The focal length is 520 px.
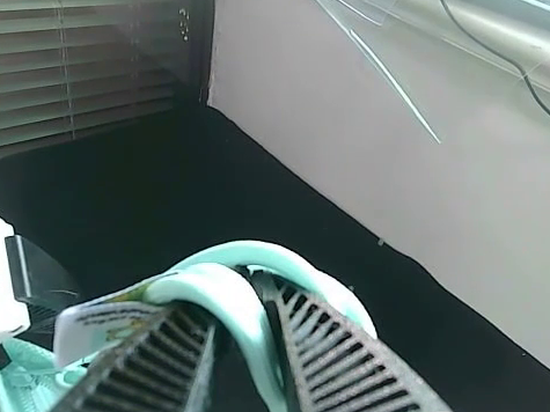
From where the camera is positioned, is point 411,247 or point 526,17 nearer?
point 526,17

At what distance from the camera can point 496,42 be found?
1.212 feet

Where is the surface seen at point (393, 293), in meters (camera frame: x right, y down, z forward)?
(0.123, 0.091, 0.539)

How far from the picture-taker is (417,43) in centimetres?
45.5

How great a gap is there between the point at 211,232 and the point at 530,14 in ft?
1.207

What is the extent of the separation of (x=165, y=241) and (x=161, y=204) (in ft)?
0.203

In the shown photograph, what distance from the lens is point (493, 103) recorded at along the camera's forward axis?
0.419 m

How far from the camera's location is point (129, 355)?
0.097 meters

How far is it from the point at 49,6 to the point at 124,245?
284 mm

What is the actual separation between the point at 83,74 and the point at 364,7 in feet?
1.274

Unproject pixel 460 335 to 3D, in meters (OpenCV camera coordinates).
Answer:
(0.181, 0.126, 0.507)

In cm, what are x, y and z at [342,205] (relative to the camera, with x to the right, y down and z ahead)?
(8.0, -0.1, 61.8)

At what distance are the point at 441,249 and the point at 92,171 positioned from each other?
1.330 ft

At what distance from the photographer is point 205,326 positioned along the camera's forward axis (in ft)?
0.368

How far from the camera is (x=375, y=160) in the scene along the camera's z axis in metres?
0.549

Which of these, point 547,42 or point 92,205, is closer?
point 547,42

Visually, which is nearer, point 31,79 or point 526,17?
point 526,17

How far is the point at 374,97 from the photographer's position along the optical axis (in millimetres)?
521

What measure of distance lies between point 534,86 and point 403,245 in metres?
0.241

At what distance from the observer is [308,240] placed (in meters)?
0.586

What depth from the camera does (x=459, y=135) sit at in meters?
0.456
